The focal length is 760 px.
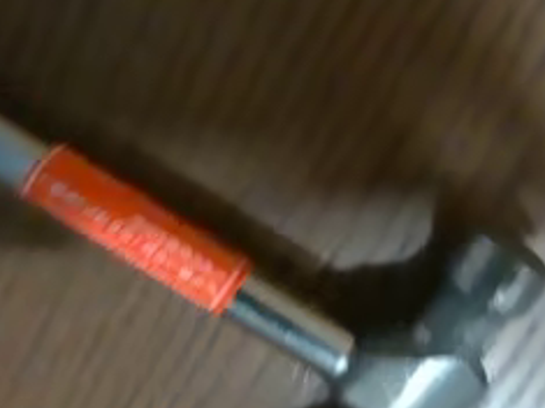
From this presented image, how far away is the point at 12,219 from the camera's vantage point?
0.14 m

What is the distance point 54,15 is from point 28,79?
1.1 centimetres

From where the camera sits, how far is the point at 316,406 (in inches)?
5.42

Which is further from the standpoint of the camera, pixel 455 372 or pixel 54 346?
pixel 54 346

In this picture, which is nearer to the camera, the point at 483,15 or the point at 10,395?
the point at 483,15

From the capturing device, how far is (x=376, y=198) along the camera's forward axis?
0.413ft

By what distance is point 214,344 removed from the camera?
0.14m

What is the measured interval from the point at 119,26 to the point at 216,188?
0.03m

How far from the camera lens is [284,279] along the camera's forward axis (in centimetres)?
13.2

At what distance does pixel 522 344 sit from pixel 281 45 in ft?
0.22

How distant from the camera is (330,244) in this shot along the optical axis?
5.09 inches

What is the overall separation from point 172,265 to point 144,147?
22 millimetres

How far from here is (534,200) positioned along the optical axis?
0.400 ft

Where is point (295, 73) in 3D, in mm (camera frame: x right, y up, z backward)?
(4, 21, -123)

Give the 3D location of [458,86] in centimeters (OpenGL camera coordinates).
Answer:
(3.0, 1.9, -11.9)

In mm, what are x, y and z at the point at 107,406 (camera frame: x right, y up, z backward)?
(-29, -37, -144)

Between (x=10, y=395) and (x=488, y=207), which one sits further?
(x=10, y=395)

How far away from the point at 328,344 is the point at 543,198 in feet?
0.14

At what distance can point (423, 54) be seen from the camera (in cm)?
11.9

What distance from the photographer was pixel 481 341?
0.12 metres
